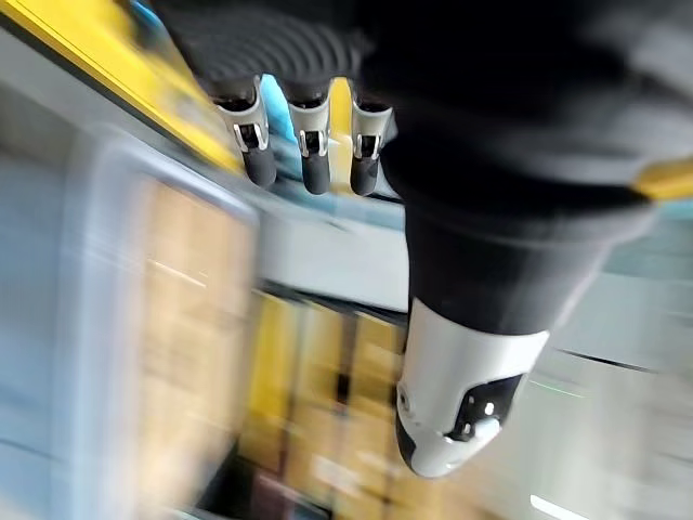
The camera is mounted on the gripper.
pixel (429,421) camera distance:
15.1 centimetres
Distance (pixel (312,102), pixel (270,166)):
3.8 centimetres
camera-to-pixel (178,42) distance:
6.3 centimetres
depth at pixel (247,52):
6.1 centimetres
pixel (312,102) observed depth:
12.0 centimetres
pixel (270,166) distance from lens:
14.6 centimetres
